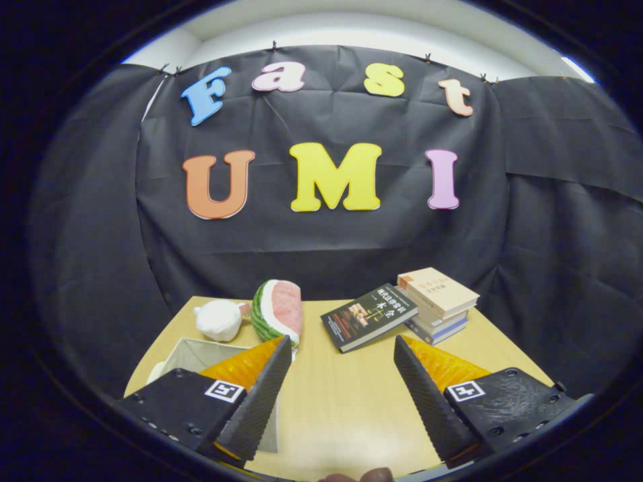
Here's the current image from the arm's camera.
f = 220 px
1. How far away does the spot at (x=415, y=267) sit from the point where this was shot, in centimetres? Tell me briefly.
Looking through the camera, the spot at (x=415, y=267) is about 90.4 centimetres away.
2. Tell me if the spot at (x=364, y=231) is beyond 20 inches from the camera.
Yes
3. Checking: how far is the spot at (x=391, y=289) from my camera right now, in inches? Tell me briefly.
In camera coordinates, the spot at (x=391, y=289) has a depth of 25.4 inches.
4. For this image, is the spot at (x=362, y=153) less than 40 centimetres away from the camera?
No
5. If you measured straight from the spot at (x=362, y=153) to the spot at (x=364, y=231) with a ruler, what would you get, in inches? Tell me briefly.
The real-world distance between the spot at (x=362, y=153) and the spot at (x=364, y=231) is approximately 14.5 inches.
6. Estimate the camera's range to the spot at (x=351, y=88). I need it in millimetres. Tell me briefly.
The range from the camera to the spot at (x=351, y=88) is 719 millimetres.
